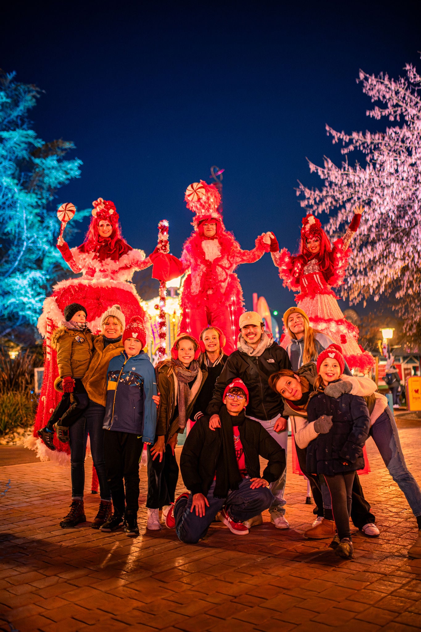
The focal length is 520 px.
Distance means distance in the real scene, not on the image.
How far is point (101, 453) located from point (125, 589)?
161 centimetres

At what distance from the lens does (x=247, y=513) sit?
12.9 ft

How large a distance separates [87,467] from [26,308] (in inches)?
520

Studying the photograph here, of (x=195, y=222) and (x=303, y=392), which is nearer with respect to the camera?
(x=303, y=392)

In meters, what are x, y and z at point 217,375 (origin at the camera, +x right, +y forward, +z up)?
(0.06, 4.60, -0.53)

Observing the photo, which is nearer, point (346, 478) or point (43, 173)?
point (346, 478)

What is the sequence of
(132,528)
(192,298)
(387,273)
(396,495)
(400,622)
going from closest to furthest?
(400,622) < (132,528) < (396,495) < (192,298) < (387,273)

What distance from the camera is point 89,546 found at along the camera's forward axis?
3783 millimetres

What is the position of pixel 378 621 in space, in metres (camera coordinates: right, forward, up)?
(0.79, 2.45, -1.44)

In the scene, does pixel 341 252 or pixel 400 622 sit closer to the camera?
pixel 400 622

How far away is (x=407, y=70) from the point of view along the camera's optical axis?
1338 centimetres

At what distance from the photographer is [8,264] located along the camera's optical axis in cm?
1952

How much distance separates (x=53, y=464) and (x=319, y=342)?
494 cm

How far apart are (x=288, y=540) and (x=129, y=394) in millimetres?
1635

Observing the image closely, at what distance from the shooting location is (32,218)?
19.7m

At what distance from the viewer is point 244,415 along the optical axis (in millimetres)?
4164

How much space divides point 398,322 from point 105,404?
72.9ft

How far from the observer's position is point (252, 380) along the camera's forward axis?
14.1 feet

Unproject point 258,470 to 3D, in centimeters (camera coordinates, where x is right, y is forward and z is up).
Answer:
(38, 411, -122)

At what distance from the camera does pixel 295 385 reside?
3.95 metres

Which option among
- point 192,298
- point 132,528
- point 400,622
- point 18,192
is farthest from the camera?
point 18,192

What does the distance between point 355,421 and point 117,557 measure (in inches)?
72.8

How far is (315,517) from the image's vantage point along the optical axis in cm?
444
